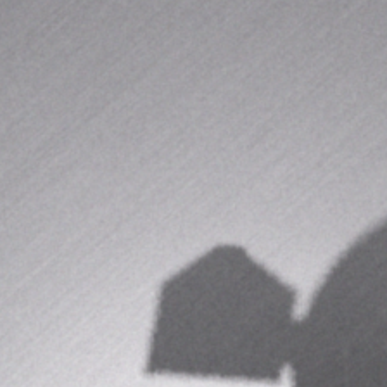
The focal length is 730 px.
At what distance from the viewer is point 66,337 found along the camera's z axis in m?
0.207

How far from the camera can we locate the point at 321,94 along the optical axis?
0.664 feet

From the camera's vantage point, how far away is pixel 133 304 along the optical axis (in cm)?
20.4

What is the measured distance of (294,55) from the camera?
8.12 inches

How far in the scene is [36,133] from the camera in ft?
0.723

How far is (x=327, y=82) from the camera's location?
203mm

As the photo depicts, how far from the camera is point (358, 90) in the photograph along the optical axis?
0.656 ft
